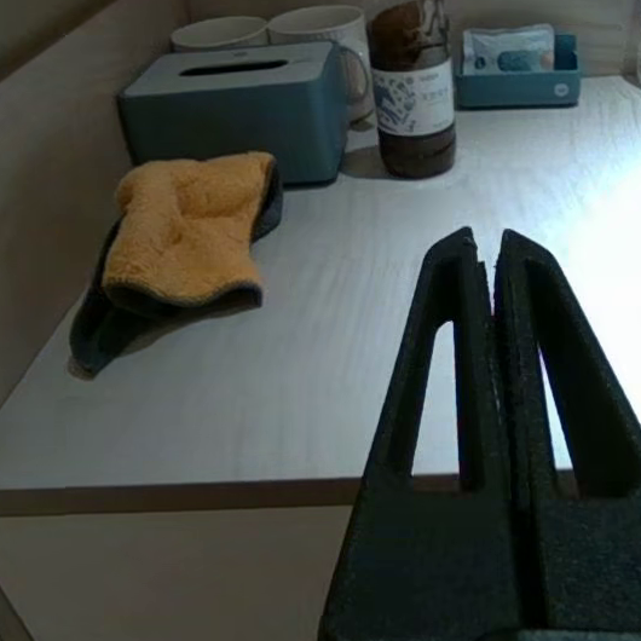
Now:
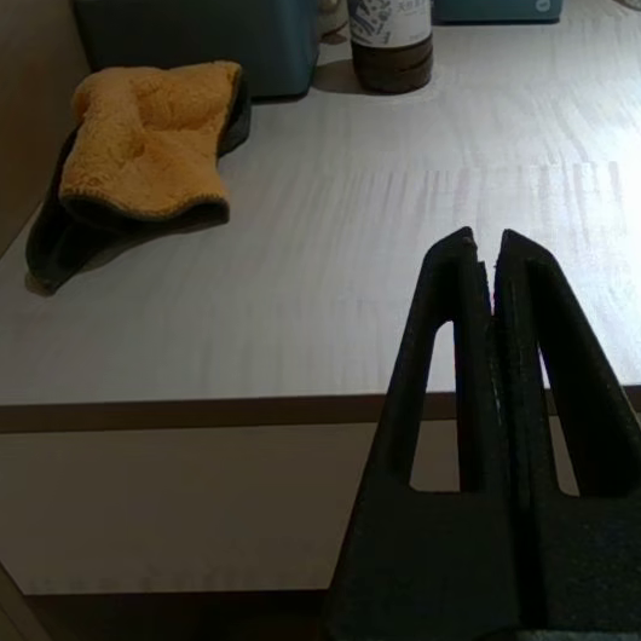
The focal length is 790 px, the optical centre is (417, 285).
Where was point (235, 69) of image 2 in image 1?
[267, 159]
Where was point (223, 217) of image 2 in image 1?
[256, 301]
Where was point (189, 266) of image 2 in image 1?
[224, 349]
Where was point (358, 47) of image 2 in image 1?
[385, 135]
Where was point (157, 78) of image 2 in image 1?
[195, 169]
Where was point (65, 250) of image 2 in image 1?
[106, 335]
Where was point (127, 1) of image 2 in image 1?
[167, 98]
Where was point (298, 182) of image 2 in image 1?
[328, 265]
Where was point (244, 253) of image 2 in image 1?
[277, 336]
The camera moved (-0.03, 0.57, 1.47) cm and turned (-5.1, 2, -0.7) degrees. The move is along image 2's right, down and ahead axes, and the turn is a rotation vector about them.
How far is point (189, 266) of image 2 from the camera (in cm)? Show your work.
Match in image 1: (224, 349)
Lens distortion: small
With the camera's turn undone = (224, 349) rotated by (5.1, -2, 0.7) degrees = (195, 276)
Disparity in y = 276 - 266 = 10 px
Pixels from centre = 276 - 285 = -9 px
Depth = (focal length × move down - pixels from centre × move ahead) / disparity = (790 × 0.57 - (-9) × 1.47) / 10 = (450.3 - (-13.23)) / 10 = 463.53 / 10 = 46.4 cm
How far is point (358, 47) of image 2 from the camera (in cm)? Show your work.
Match in image 1: (385, 135)
Lens distortion: small
With the camera's turn undone = (385, 135) rotated by (5.1, -2, 0.7) degrees = (359, 60)
Disparity in y = 60 - 47 = 13 px
Pixels from centre = 60 - 285 = -225 px
Depth = (focal length × move down - pixels from centre × move ahead) / disparity = (790 × 0.57 - (-225) × 1.47) / 13 = (450.3 - (-330.75)) / 13 = 781.05 / 13 = 60.1 cm
